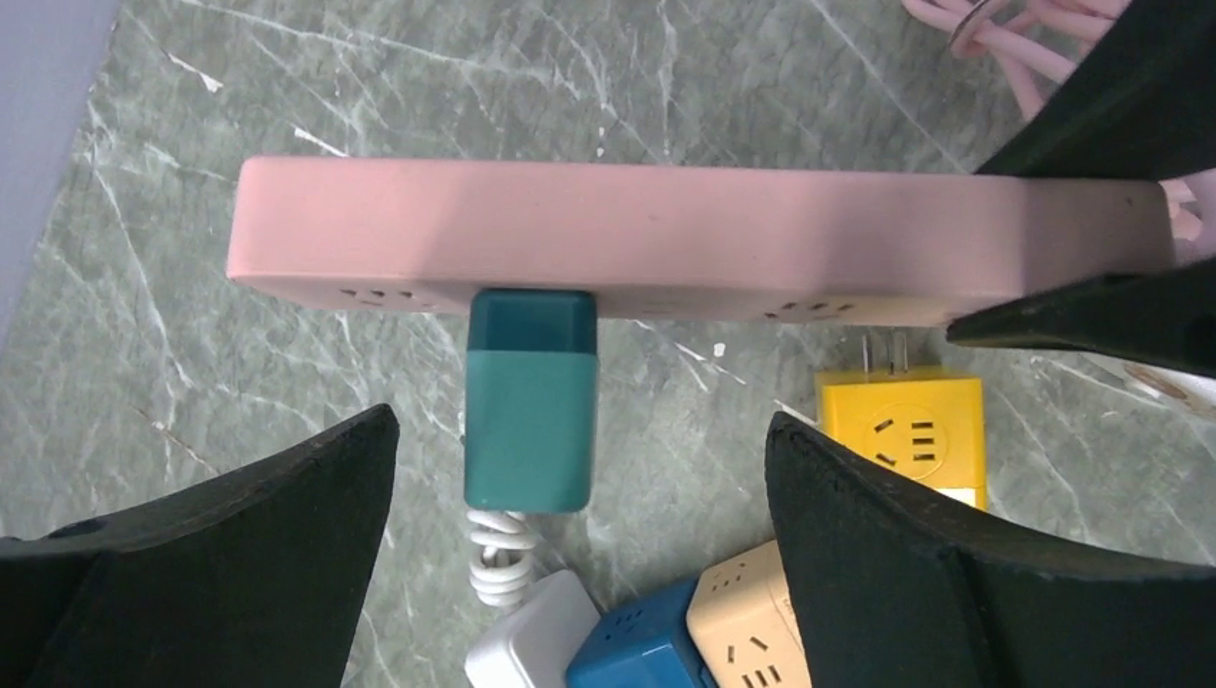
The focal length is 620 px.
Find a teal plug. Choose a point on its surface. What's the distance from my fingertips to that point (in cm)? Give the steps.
Where the fingertips would meet: pixel (580, 420), depth ~ 14.9 cm
Teal plug: pixel (534, 361), depth ~ 11.6 cm
Ahead = object depth - fingertip depth = 11.6 - 14.9 = -3.3 cm
Right of the fingertips ~ -0.7 cm
Down from the fingertips ~ -1.5 cm
Straight-line distance = sqrt(ahead**2 + right**2 + down**2) = sqrt((-3.3)**2 + (-0.7)**2 + (-1.5)**2) = 3.7 cm
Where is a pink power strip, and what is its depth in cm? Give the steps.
Position in the image: (690, 242)
Edges: (232, 229), (1172, 258)
Size in the image = sqrt((1172 - 232)**2 + (258 - 229)**2) = 940 px
Real size ~ 19.2 cm
Depth = focal length * real size / size in the image = 620 * 19.2 / 940 = 12.7 cm
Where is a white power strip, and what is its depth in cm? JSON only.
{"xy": [521, 655], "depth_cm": 27.3}
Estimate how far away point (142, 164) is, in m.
0.406
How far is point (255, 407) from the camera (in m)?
0.395
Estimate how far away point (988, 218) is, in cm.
12.6
